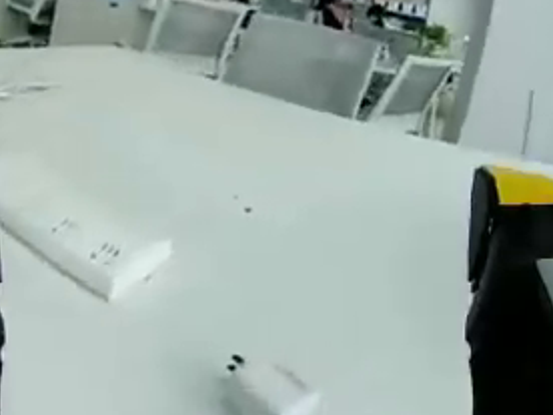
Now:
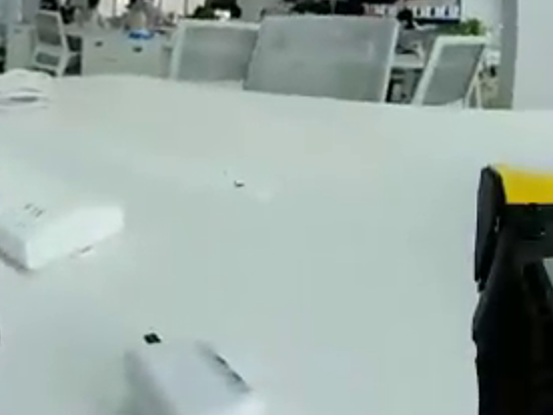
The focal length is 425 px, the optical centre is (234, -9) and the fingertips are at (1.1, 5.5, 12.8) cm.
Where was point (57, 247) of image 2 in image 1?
[130, 279]
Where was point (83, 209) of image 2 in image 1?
[148, 248]
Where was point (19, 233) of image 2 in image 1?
[103, 273]
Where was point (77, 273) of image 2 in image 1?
[146, 298]
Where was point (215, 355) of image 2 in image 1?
[286, 371]
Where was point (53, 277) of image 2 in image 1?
[130, 303]
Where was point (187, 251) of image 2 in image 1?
[223, 277]
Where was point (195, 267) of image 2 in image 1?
[233, 291]
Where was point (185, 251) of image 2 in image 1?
[222, 277]
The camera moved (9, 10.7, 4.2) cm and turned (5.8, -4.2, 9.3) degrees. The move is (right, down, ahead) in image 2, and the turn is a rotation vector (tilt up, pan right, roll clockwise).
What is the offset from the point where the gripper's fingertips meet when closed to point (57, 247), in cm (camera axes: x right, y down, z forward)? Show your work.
Same point in image 1: (130, 279)
Lens distortion: too large to triangulate
Depth ≈ 21.6 cm
Right of the camera ≈ -11.2 cm
Down from the camera ≈ 16.2 cm
From the fingertips = (right, down, depth) − fingertips = (-11.2, 16.2, 21.6) − (1.1, 5.5, 12.8) = (-12.3, 10.7, 8.8) cm
Is that point where the fingertips would close? no
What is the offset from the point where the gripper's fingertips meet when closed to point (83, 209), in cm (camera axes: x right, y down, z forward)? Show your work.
Same point in image 1: (148, 248)
Lens distortion: too large to triangulate
Depth ≈ 24.5 cm
Right of the camera ≈ -10.1 cm
Down from the camera ≈ 14.6 cm
From the fingertips = (right, down, depth) − fingertips = (-10.1, 14.6, 24.5) − (1.1, 5.5, 12.8) = (-11.2, 9.1, 11.7) cm
Is that point where the fingertips would close? no
